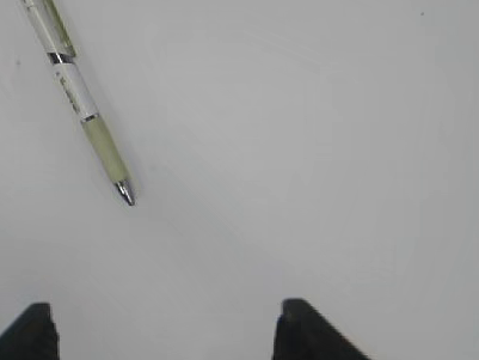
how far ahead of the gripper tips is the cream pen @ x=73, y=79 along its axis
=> 225 mm
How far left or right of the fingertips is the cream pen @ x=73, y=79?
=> 46 mm left
